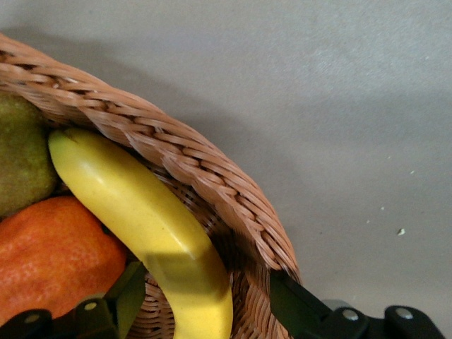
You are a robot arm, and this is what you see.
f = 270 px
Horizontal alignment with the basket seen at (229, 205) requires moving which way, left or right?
The basket? right.

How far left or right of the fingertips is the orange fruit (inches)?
Around 2.9 inches left.

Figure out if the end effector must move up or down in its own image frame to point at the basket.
Up in the wrist-cam view.

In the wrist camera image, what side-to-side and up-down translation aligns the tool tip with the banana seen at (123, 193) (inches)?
Roughly 1.7 inches left and 2.0 inches up.

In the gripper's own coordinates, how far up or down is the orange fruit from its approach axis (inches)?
The orange fruit is 0.7 inches up.

